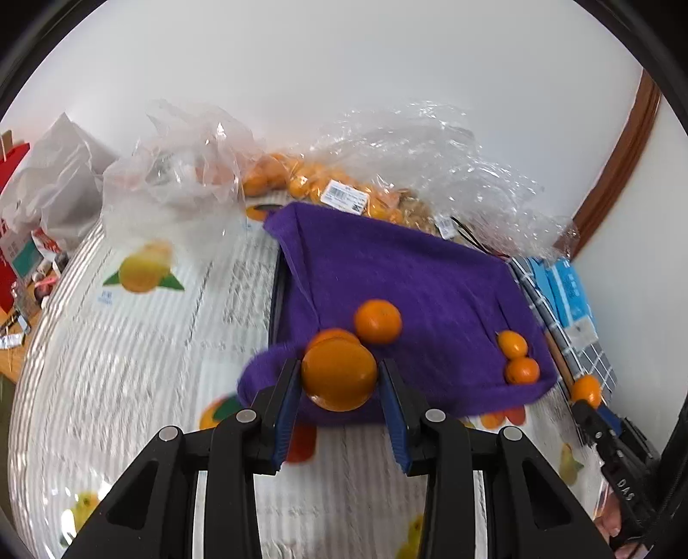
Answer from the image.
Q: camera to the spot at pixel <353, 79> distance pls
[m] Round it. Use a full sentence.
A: The spot at pixel <353, 79> has a depth from the camera of 0.29 metres.
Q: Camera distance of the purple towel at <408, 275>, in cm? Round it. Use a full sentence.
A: Along the camera's viewing axis, the purple towel at <408, 275> is 30 centimetres out.
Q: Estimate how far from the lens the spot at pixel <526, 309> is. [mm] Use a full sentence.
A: In camera coordinates, the spot at pixel <526, 309> has a depth of 297 millimetres.
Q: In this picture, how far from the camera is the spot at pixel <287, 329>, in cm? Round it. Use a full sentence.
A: The spot at pixel <287, 329> has a depth from the camera of 21 centimetres.
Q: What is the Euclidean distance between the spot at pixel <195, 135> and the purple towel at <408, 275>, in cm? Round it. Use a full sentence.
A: The segment joining the spot at pixel <195, 135> and the purple towel at <408, 275> has a length of 26 centimetres.
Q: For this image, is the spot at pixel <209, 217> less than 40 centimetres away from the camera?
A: Yes
